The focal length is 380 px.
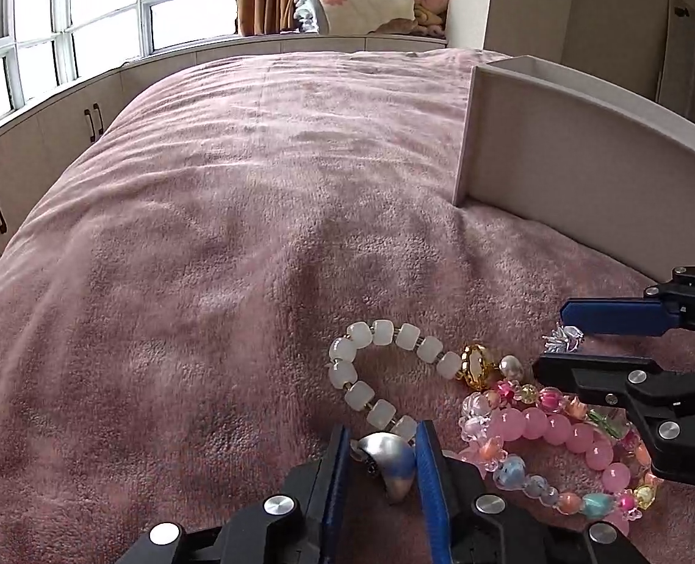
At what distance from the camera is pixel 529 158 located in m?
0.206

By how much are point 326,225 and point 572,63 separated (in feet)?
5.892

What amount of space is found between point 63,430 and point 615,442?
0.216 meters

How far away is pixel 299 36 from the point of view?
1.343 metres

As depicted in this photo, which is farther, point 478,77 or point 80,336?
point 478,77

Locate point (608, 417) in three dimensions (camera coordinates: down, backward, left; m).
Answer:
(0.050, -0.114, -0.102)

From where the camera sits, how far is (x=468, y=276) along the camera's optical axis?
17.5 cm

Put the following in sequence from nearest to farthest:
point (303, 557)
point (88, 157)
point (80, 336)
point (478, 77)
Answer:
1. point (303, 557)
2. point (80, 336)
3. point (478, 77)
4. point (88, 157)

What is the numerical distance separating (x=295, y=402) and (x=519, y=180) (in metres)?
0.195

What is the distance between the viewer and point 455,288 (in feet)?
0.558

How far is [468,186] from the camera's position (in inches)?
9.56

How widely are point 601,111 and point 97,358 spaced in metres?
0.272

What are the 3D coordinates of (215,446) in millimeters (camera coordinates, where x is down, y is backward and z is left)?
(51, -108, 44)

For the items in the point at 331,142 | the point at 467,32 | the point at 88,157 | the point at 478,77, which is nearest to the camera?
the point at 478,77

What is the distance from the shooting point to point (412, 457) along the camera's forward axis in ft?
0.359

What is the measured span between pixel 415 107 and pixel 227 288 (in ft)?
1.054

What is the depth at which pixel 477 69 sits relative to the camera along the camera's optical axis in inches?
7.13

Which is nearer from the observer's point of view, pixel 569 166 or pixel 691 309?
pixel 691 309

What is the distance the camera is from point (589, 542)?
0.050 m

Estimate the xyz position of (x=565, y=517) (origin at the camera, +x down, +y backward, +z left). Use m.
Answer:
(0.077, -0.091, -0.073)

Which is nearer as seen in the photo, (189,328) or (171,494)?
(171,494)

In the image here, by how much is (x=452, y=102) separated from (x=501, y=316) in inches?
14.24

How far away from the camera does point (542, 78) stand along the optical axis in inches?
11.27
